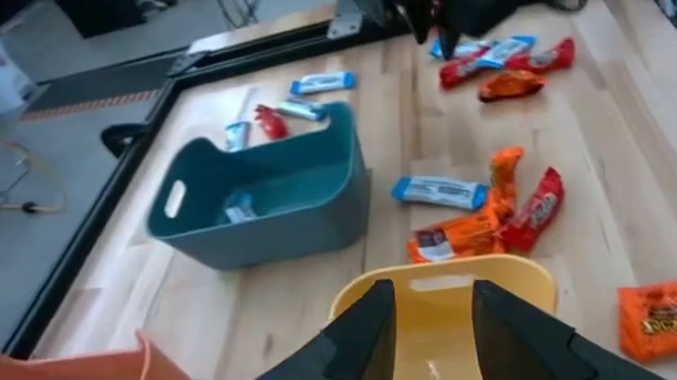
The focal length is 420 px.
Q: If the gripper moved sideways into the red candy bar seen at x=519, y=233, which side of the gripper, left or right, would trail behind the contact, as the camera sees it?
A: left
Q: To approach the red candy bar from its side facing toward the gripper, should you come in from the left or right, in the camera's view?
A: left
